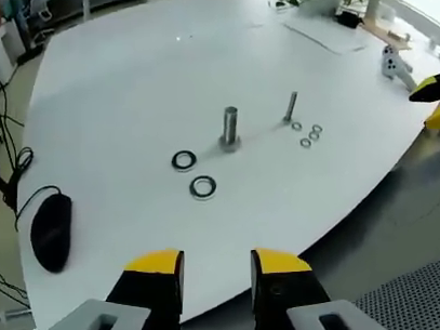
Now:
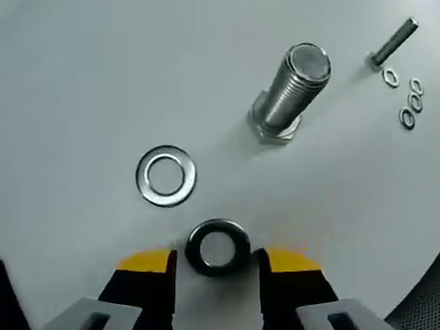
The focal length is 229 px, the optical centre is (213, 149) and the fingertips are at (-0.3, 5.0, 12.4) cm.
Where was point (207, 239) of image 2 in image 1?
[199, 183]
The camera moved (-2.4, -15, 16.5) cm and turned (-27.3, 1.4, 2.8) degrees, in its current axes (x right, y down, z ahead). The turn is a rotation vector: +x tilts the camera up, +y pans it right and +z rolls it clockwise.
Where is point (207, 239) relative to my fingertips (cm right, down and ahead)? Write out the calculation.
Same point in image 1: (199, 183)
Lens distortion: small
Without the rotation = (199, 183) rotated by (27.3, -1.4, -2.8) degrees = (191, 72)
Shift in y = 72 - 239 = -167 px
Pixels from centre = 72 - 149 = -77 px
Depth = (focal length · move down - pixels from centre · move ahead) / shift = (229 · (-15) - (-77) · 16.5) / (-167) = (-3435 - (-1270.5)) / (-167) = -2164.5 / (-167) = 13.0 cm
Right of the camera ≈ -0.3 cm
Down from the camera ≈ 5.3 cm
Offset = (right, down, depth) - fingertips = (-0.3, 5.3, 13.0) - (-0.3, 5.0, 12.4) = (0.0, 0.3, 0.6) cm
Between the fingers? maybe
